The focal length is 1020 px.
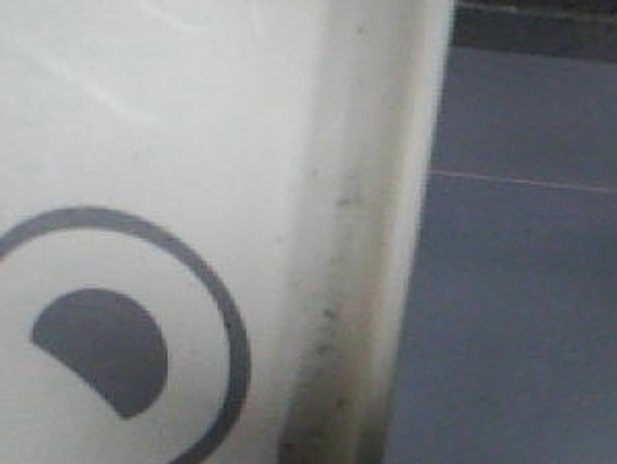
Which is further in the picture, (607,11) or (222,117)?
(607,11)

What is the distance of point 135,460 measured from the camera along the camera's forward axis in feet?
0.422

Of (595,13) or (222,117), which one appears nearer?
(222,117)

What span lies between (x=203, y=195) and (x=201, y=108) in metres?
0.010

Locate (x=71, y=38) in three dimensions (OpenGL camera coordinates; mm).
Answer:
(-27, 22, -122)

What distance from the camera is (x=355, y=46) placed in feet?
0.398

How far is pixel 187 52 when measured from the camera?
0.122m

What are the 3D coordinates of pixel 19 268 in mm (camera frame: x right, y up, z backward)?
(-35, -4, -127)

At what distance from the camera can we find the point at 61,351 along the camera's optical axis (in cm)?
12.7

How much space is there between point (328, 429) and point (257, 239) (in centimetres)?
2.5

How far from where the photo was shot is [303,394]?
0.412ft

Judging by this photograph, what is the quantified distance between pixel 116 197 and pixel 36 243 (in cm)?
1.1

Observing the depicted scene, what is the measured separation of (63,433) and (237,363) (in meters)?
0.024

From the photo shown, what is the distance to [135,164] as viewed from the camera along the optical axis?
0.124 metres

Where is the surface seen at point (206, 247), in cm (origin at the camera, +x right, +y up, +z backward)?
(-1.2, -0.2, -12.5)

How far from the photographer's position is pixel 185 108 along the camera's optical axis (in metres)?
0.123

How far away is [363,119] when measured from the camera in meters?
0.122

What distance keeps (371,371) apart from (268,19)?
0.042 metres

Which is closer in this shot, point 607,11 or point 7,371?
point 7,371

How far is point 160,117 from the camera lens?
12.3 cm
